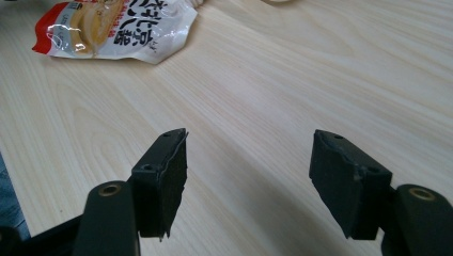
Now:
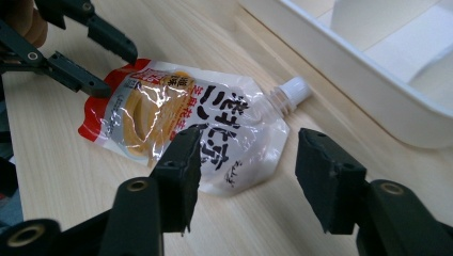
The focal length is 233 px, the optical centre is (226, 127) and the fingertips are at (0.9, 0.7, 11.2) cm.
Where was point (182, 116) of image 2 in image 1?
[116, 19]
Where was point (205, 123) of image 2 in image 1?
[133, 18]
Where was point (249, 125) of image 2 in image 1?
[167, 16]
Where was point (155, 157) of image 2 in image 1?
[98, 52]
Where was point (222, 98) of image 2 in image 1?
[147, 2]
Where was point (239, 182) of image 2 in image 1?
[160, 48]
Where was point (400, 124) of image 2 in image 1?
out of view
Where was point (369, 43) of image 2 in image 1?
out of view
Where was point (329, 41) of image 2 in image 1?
out of view
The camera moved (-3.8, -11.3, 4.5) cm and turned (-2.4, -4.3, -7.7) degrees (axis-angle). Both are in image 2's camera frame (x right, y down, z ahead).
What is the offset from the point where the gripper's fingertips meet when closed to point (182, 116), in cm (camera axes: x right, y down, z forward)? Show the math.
Match in image 1: (116, 19)
Lens distortion: small
Corrected for the turn = (116, 19) rotated by (2.4, 4.3, 7.7) degrees = (150, -2)
Disparity in y = -2 - 116 = -118 px
Pixels from centre = -2 - 127 = -129 px
Depth = (focal length · move down - pixels from centre · move ahead) / disparity = (233 · (-11.3) - (-129) · 4.5) / (-118) = (-2632.9 - (-580.5)) / (-118) = -2052.4 / (-118) = 17.4 cm
Right of the camera = (x - centre x) · depth / focal length = (182 - 226) · 17.4 / 233 = -3.3 cm
Down from the camera = (y - centre y) · depth / focal length = (116 - 127) · 17.4 / 233 = -0.8 cm
From the fingertips = (right, down, depth) - fingertips = (-3.3, -0.8, 17.4) - (0.9, 0.7, 11.2) = (-4.2, -1.5, 6.2) cm
Between the fingers? no
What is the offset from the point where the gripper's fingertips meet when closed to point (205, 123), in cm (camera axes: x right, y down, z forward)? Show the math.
Match in image 1: (133, 18)
Lens distortion: small
Corrected for the turn = (133, 18) rotated by (2.4, 4.3, 7.7) degrees = (167, -2)
Disparity in y = -2 - 123 = -125 px
Pixels from centre = -2 - 127 = -129 px
Depth = (focal length · move down - pixels from centre · move ahead) / disparity = (233 · (-11.3) - (-129) · 4.5) / (-125) = (-2632.9 - (-580.5)) / (-125) = -2052.4 / (-125) = 16.4 cm
Right of the camera = (x - centre x) · depth / focal length = (205 - 226) · 16.4 / 233 = -1.5 cm
Down from the camera = (y - centre y) · depth / focal length = (123 - 127) · 16.4 / 233 = -0.3 cm
From the fingertips = (right, down, depth) - fingertips = (-1.5, -0.3, 16.4) - (0.9, 0.7, 11.2) = (-2.4, -1.0, 5.2) cm
Between the fingers? no
